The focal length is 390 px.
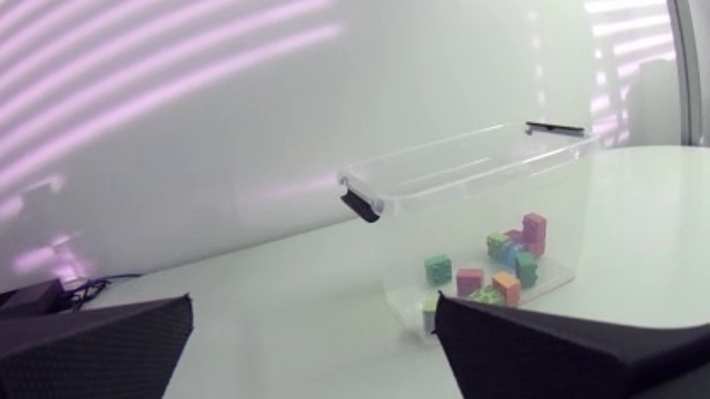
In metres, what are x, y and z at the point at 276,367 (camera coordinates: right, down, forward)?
(-0.086, 0.191, 0.405)

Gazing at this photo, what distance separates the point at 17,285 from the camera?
0.677 m

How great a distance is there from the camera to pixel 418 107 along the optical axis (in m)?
0.815

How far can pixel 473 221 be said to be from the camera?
35.1cm

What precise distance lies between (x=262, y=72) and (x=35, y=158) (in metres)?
0.547

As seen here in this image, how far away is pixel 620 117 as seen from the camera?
3.183 ft

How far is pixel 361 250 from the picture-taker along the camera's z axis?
2.176 ft

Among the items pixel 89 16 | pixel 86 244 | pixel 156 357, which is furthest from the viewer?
pixel 86 244

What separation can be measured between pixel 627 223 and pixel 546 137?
0.760 feet

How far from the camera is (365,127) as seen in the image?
2.618ft

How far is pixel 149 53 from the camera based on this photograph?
2.158ft

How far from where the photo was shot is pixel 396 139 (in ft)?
2.688

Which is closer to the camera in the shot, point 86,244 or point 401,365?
point 401,365

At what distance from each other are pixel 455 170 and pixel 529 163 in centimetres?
18.1

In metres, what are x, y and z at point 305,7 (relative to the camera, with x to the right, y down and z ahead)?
(-0.092, -0.387, 0.711)

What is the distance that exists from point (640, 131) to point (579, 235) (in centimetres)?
93.4

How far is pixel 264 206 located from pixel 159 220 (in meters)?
0.227

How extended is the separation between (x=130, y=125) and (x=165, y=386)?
75.2cm

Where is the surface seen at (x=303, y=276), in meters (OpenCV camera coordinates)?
(-0.082, 0.124, 0.613)

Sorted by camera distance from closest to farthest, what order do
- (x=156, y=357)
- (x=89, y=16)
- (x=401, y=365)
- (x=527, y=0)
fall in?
1. (x=156, y=357)
2. (x=401, y=365)
3. (x=89, y=16)
4. (x=527, y=0)

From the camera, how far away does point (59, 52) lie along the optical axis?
0.600 metres

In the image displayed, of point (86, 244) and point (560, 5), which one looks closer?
point (86, 244)

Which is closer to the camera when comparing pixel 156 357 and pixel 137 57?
pixel 156 357
